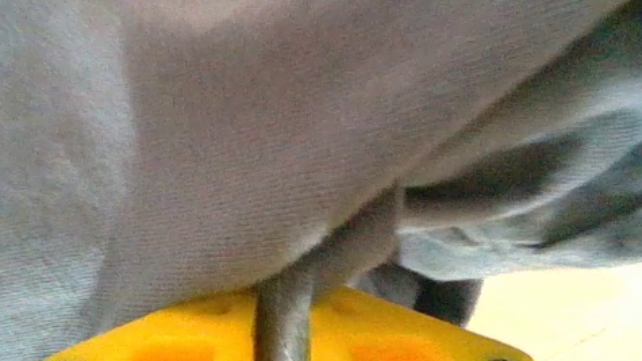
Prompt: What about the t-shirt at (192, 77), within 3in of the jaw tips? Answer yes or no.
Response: Yes.

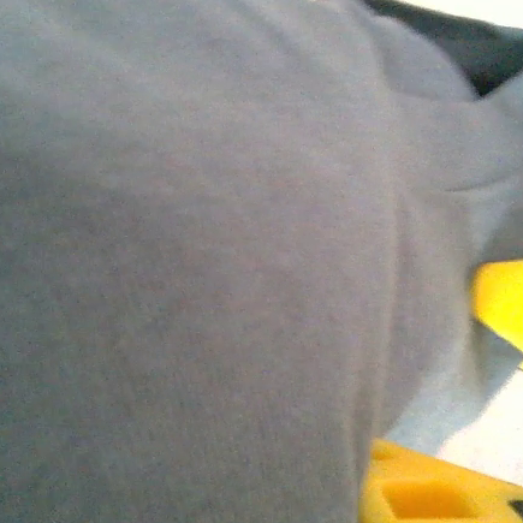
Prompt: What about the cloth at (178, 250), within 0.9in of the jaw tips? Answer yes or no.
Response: No.

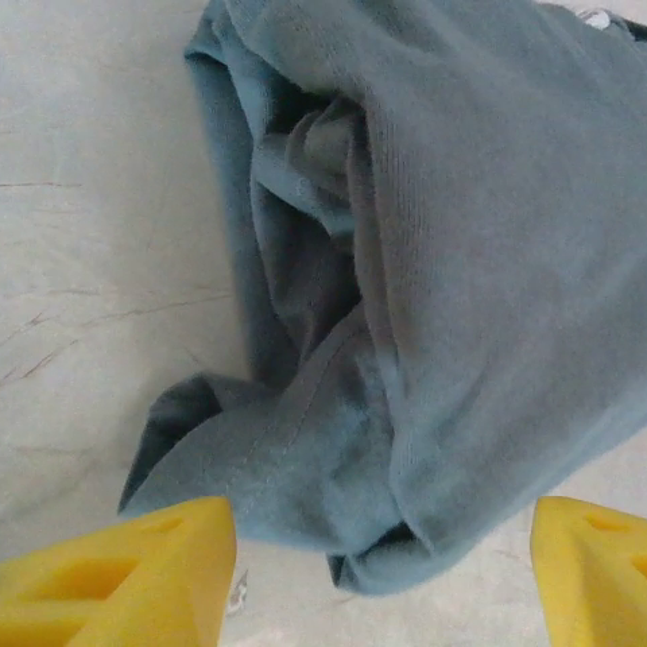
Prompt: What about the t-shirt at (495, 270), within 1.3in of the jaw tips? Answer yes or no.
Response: No.

